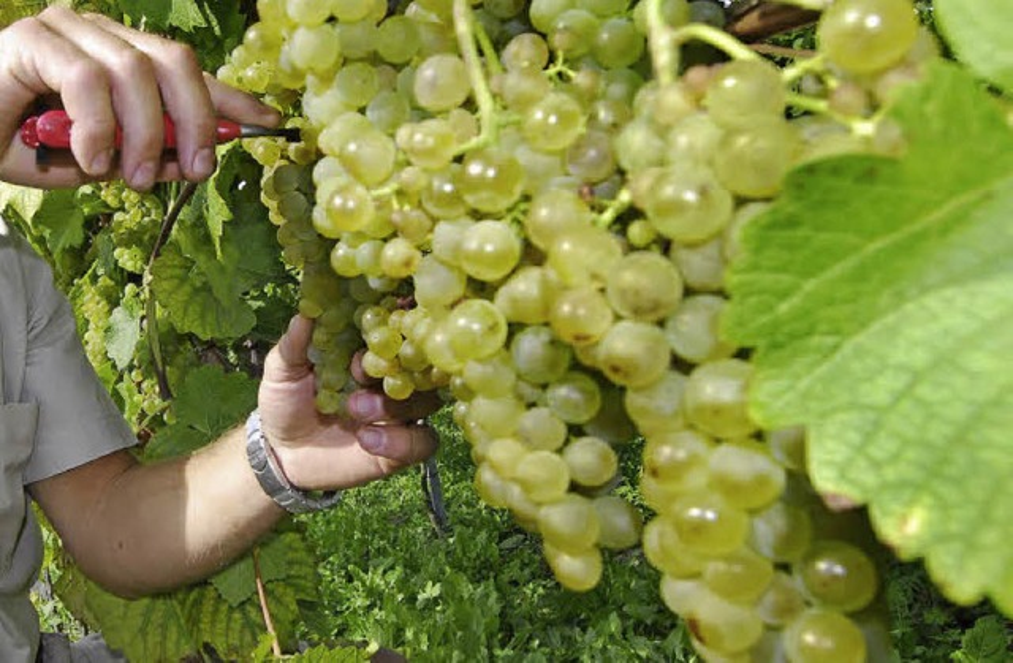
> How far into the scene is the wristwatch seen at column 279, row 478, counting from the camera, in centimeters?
119.3 cm, roughly.
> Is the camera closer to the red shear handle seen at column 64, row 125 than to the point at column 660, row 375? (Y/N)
N
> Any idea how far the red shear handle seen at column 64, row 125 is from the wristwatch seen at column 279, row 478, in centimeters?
Somewhere around 33.0 cm.
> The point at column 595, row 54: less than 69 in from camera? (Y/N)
Y
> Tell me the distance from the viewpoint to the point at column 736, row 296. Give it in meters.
Estimated at 0.604 m.
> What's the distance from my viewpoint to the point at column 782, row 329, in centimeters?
Maybe 60.0 cm.
